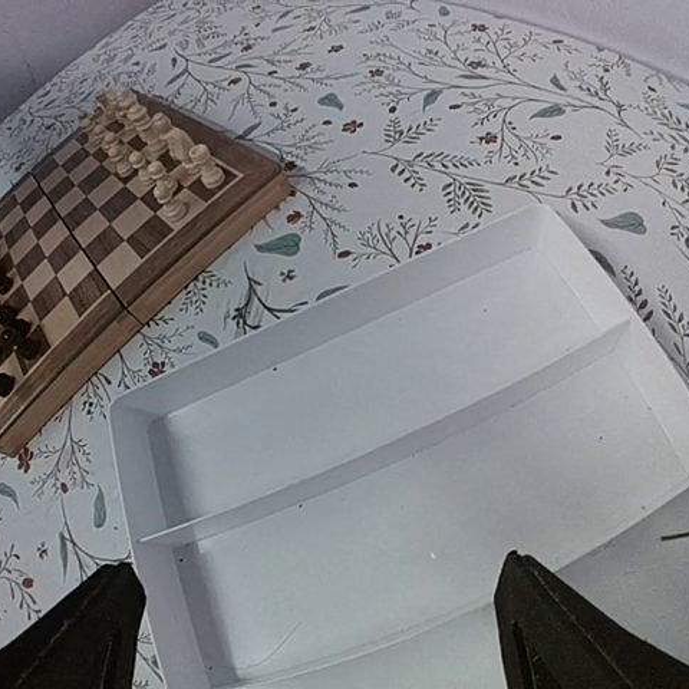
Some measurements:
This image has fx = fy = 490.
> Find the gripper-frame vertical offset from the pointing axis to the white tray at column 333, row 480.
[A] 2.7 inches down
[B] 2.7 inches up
A
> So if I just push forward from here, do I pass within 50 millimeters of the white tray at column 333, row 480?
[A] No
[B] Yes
A
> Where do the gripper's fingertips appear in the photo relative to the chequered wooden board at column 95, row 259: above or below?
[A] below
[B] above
A
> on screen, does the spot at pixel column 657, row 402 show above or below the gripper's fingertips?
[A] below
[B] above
B
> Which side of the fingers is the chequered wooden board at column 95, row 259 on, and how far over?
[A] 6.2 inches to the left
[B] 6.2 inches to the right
A
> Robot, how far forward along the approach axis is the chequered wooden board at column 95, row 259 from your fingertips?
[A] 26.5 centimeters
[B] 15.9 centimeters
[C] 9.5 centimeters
A
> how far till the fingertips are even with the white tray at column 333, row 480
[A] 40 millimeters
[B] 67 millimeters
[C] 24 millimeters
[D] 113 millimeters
D
